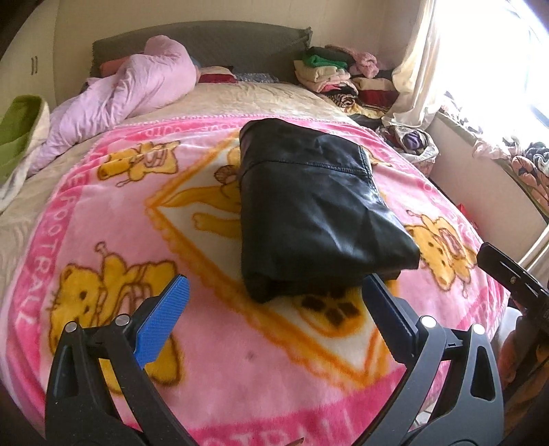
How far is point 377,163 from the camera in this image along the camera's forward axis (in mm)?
514

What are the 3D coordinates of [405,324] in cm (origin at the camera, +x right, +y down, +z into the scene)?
(5.2, 4.2, 6.5)

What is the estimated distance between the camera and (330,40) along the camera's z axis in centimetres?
157.5

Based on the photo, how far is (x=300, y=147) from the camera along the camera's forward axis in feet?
1.003

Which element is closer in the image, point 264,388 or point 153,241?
point 264,388

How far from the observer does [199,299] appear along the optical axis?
0.211 m

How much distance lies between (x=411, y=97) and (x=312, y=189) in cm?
184.9

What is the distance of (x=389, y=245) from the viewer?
202 mm

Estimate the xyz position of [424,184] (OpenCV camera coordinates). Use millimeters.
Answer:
(435, -97, 492)

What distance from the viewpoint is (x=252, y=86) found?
4.074 feet

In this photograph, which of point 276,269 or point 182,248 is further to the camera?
point 182,248

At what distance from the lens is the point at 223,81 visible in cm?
133.3

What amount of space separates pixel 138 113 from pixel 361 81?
5.257 feet

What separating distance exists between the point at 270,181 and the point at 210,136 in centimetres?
35.3

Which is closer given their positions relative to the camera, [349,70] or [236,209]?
[236,209]

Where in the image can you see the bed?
(86, 220)

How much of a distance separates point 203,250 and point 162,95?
858 millimetres

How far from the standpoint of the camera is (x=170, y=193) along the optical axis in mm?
335
